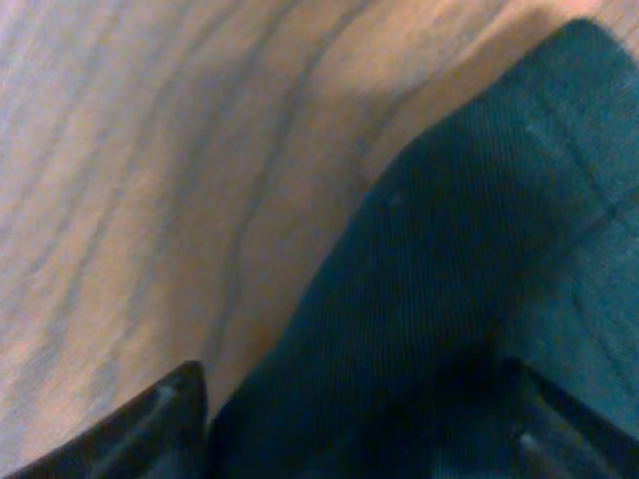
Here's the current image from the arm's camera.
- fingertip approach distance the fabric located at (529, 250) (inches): 0.8
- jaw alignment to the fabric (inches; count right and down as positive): (+1.7, -1.0)
